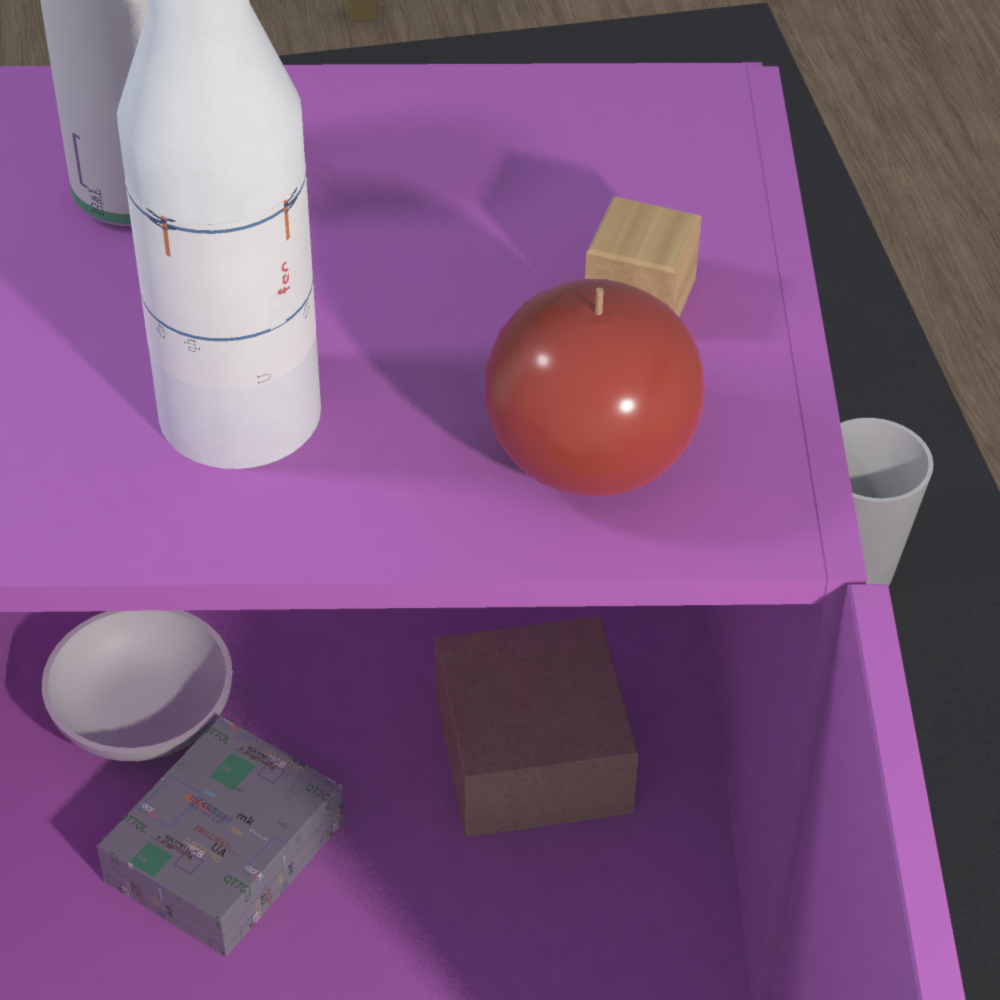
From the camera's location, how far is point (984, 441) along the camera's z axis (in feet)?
9.265

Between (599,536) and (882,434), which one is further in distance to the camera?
(882,434)

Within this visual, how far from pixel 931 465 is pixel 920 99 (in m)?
1.895

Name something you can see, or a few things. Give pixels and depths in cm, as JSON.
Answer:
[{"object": "bowl", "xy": [137, 683], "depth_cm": 112.6}, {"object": "box", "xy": [222, 834], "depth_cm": 103.4}]

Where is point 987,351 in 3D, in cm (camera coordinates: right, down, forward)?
(62.3, -19.0, 293.4)

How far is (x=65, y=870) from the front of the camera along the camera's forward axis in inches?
41.60

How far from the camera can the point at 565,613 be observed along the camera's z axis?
3.823 feet

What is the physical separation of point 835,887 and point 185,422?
11.33 inches

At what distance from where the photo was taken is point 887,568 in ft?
5.097

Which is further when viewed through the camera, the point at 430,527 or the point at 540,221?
the point at 540,221

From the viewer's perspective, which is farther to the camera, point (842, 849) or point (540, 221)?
point (540, 221)

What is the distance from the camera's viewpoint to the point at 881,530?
151.1 cm

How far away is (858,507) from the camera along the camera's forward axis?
4.904ft

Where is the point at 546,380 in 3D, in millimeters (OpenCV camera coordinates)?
(16, -40, 776)

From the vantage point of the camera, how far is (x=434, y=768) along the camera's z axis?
109.8 cm

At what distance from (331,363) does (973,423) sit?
6.827ft

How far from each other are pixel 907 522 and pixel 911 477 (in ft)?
0.126

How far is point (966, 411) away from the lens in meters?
2.859
